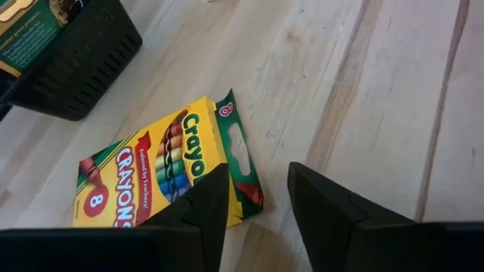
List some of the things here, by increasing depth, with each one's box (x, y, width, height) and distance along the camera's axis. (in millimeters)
1. yellow crayon box: [73, 91, 190, 136]; 134 mm
2. black plastic basket: [0, 0, 142, 120]; 173 mm

